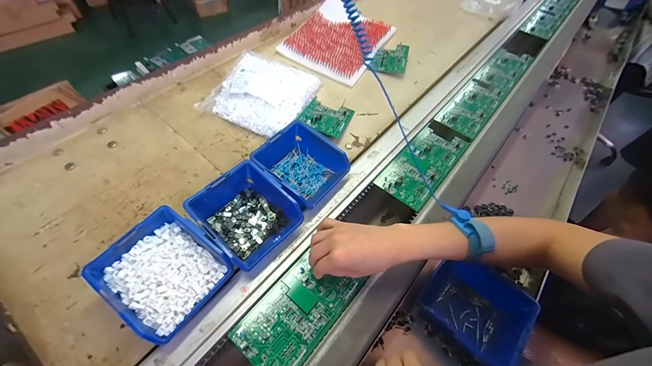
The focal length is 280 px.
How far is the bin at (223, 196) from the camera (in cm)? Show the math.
Opposite edges: (215, 179), (276, 245)
Real size: about 13.7 cm
Apparent size = sqrt((276 - 215)^2 + (245 - 179)^2) = 90 px
Depth = focal length * real size / apparent size = 280 * 13.7 / 90 = 42.6 cm
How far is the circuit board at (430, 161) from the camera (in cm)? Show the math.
Opposite edges: (455, 136), (406, 205)
Real size: about 16.5 cm
Apparent size = sqrt((455 - 406)^2 + (205 - 136)^2) = 85 px
Depth = focal length * real size / apparent size = 280 * 16.5 / 85 = 54.4 cm
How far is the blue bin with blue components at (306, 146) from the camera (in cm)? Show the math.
Opposite edges: (275, 133), (330, 189)
Real size: about 13.5 cm
Apparent size = sqrt((330 - 275)^2 + (189 - 133)^2) = 78 px
Depth = focal length * real size / apparent size = 280 * 13.5 / 78 = 48.5 cm
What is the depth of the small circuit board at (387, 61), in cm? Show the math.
Opposite edges: (370, 61), (407, 61)
Real size: about 9.5 cm
Apparent size = 407 - 370 = 37 px
Depth = focal length * real size / apparent size = 280 * 9.5 / 37 = 71.9 cm
